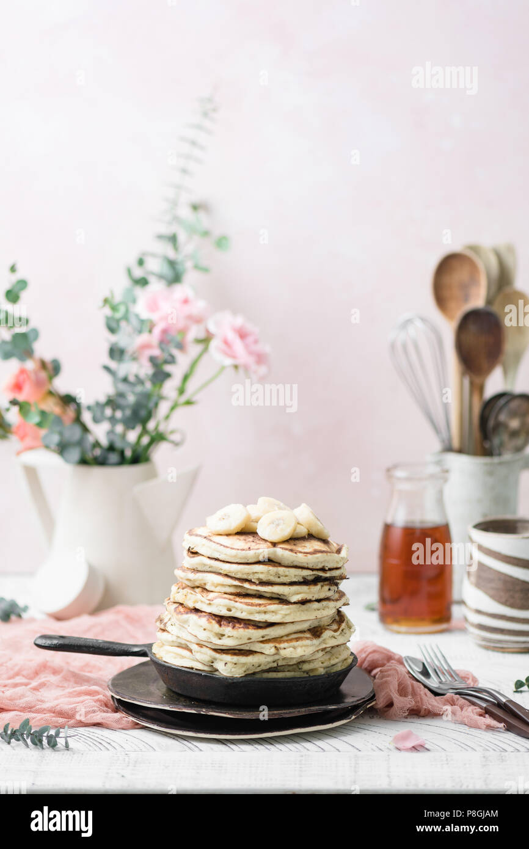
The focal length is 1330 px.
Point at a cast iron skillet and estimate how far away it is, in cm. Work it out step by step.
Pixel: (207, 680)
Endpoints: (34, 642), (327, 695)
Size in pixels = √((327 − 34)² + (695 − 642)²) = 298 px
Actual size ≈ 20.8 cm
Depth = focal length × actual size / size in pixels = 1330 × 20.8 / 298 = 92.8 cm
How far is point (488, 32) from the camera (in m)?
1.428
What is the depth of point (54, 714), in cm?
97.0
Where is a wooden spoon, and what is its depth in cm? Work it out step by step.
Pixel: (452, 303)
Endpoints: (455, 449), (460, 250)
Size in pixels = √((460 − 455)² + (449 − 250)²) = 199 px
Actual size ≈ 19.6 cm
Depth = focal length × actual size / size in pixels = 1330 × 19.6 / 199 = 131.0 cm
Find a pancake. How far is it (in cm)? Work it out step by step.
Pixel: (246, 659)
Endpoints: (156, 656), (348, 658)
Size in pixels = √((348 − 156)² + (658 − 656)²) = 192 px
Actual size ≈ 13.4 cm
Depth = focal length × actual size / size in pixels = 1330 × 13.4 / 192 = 92.8 cm
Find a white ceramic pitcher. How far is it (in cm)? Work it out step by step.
Pixel: (106, 534)
Endpoints: (52, 614), (154, 465)
Size in pixels = √((154 − 52)² + (614 − 465)²) = 181 px
Actual size ≈ 17.2 cm
Depth = focal length × actual size / size in pixels = 1330 × 17.2 / 181 = 126.4 cm
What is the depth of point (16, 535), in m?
1.488
